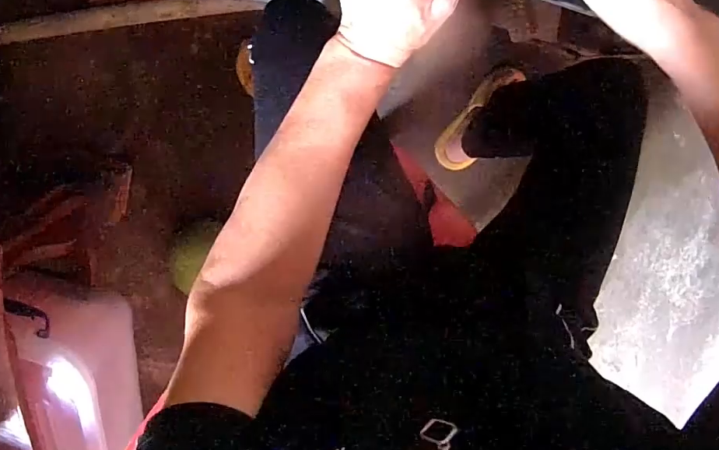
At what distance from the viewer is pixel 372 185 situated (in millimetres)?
583

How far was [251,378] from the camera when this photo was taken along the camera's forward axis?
28.9 centimetres

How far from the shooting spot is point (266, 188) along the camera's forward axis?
339mm

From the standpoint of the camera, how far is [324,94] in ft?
1.118

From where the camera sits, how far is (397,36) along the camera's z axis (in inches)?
12.58

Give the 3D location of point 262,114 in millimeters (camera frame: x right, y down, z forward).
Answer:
(-112, -124, 526)

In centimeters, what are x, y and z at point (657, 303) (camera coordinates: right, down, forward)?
(86.7, 24.9, 120.2)

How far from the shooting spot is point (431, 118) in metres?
1.002

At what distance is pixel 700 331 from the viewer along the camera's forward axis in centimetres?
124.8

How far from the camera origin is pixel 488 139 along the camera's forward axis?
2.982 feet

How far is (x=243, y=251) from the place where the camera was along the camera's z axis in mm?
331

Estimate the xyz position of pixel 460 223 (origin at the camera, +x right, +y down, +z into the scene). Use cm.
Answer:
(13.4, -0.1, 62.5)
